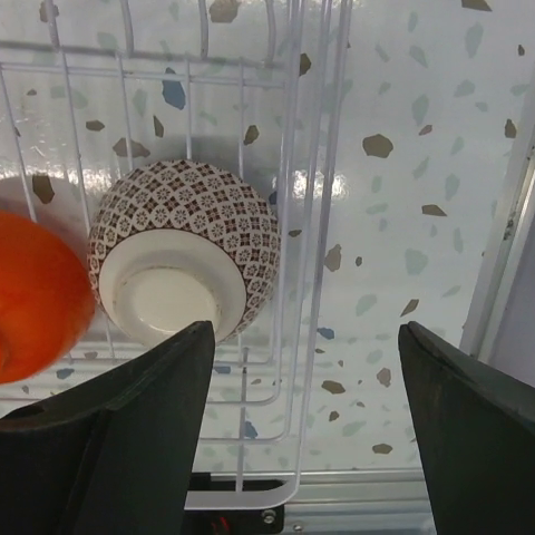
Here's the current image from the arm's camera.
> What's the left-right separation from the fingertips to the orange bowl located at (x=18, y=301)?
Probably 15.2 centimetres left.
> Along the approach axis only, how far from the fingertips to the orange bowl located at (x=18, y=301)?
About 5.3 centimetres.
> Report the distance the patterned bowl located at (x=184, y=247) lies ahead of the fingertips along the gripper's heading.
Roughly 6.3 centimetres ahead of the tips.
